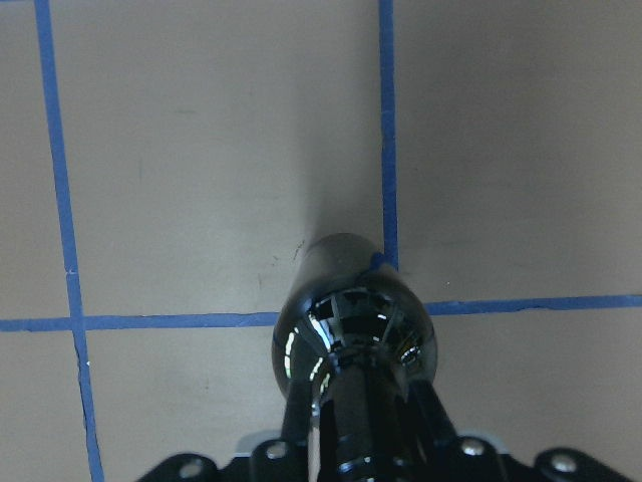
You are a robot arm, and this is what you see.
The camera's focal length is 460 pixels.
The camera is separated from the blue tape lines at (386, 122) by 33.3 centimetres.
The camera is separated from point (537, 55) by 32.7 centimetres.
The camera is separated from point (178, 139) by 33.5 centimetres.
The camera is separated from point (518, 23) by 32.3 centimetres.
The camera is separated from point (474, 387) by 36.3 centimetres.
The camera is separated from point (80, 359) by 35.9 centimetres.
